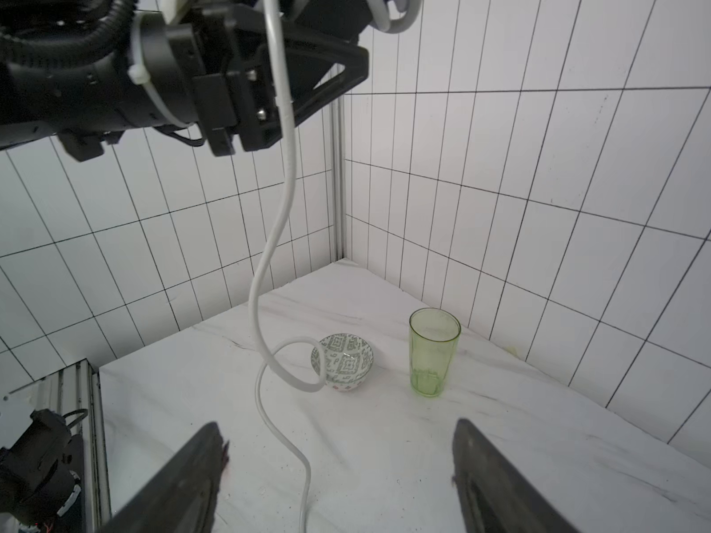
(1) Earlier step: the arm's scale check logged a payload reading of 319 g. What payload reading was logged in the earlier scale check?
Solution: 319 g
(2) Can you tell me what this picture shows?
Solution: A robot's wrist camera looks over a white marbled tabletop with a patterned bowl, a green glass and a white cable, in front of white tiled walls with dark robot parts in view.
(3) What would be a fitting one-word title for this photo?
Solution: Robotics
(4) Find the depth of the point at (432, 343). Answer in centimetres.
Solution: ~48.3 centimeters.
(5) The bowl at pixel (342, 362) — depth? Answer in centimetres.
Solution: ~59.2 centimeters.
